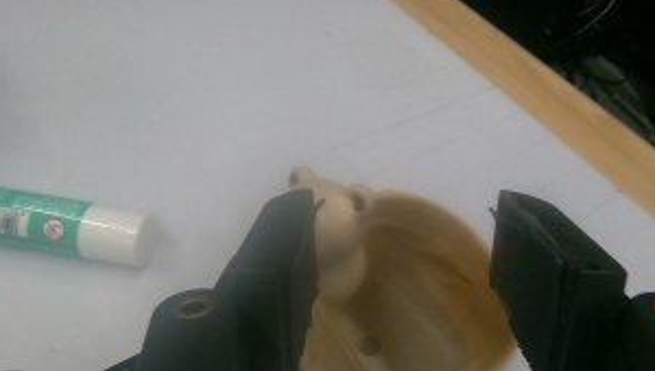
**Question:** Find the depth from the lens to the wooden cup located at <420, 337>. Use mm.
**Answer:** 193mm

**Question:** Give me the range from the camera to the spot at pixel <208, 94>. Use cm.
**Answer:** 31.8cm

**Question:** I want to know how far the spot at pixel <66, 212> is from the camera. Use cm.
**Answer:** 21.7cm

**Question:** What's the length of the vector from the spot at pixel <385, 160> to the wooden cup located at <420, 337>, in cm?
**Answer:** 13.0cm

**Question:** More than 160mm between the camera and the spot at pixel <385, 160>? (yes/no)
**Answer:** yes

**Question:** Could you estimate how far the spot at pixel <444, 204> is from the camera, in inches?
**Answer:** 10.9in

